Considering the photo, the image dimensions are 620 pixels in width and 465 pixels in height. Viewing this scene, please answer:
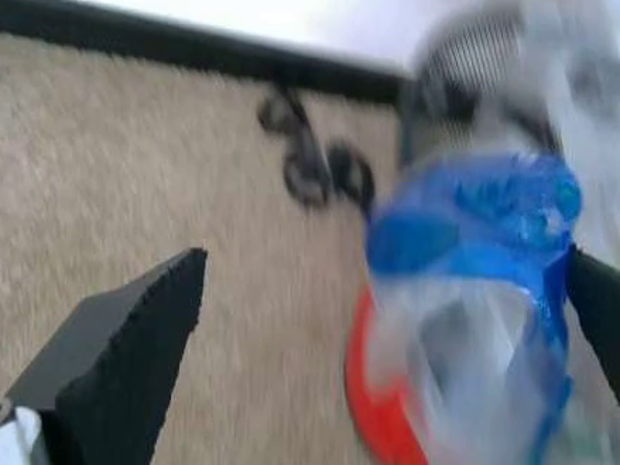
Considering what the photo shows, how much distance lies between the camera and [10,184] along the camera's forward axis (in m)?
0.482

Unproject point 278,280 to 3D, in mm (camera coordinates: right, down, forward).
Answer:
(-30, 38, 492)

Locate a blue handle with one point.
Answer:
[478, 226]

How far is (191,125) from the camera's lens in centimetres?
54.4

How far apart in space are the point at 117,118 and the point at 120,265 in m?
0.136

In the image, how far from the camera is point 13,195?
47.9 centimetres

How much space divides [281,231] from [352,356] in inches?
5.23

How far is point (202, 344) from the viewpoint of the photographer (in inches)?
17.85

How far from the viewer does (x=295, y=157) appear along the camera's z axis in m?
0.551

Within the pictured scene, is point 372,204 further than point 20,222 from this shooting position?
Yes

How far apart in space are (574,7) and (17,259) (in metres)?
0.547

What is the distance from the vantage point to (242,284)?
48.3 cm

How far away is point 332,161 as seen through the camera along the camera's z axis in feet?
1.828

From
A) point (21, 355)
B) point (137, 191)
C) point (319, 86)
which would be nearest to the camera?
point (21, 355)

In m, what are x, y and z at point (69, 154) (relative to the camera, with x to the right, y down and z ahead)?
(-0.249, -0.060, 0.505)

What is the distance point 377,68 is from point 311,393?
302 mm

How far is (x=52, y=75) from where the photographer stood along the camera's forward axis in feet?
1.760
